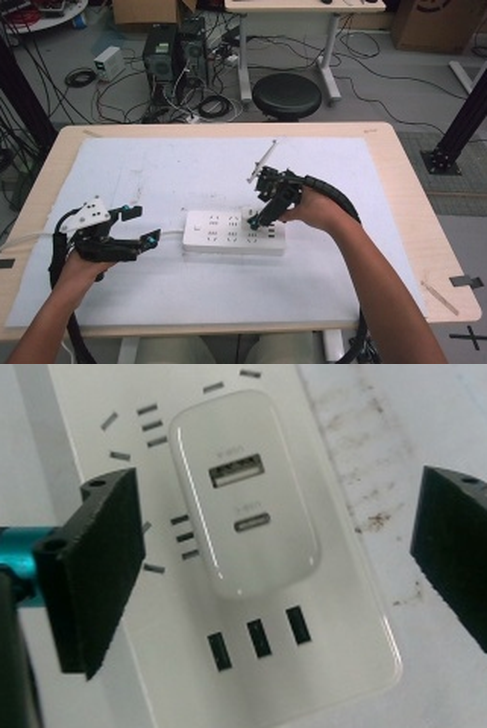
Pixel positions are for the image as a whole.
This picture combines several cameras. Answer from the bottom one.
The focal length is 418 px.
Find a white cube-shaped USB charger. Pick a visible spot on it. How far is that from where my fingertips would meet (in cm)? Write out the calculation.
Where the fingertips would meet: at (277, 543), depth ≈ 11.2 cm
White cube-shaped USB charger: at (246, 495), depth ≈ 14.4 cm
Ahead = object depth − fingertip depth = 14.4 − 11.2 = 3.2 cm
Right of the fingertips ≈ -0.8 cm
Down from the fingertips ≈ -1.5 cm
Distance = √(ahead² + right² + down²) = √(3.2² + (-0.8)² + (-1.5)²) = 3.6 cm
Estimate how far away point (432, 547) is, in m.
0.101
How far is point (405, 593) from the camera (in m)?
0.167
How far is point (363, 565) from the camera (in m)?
0.139
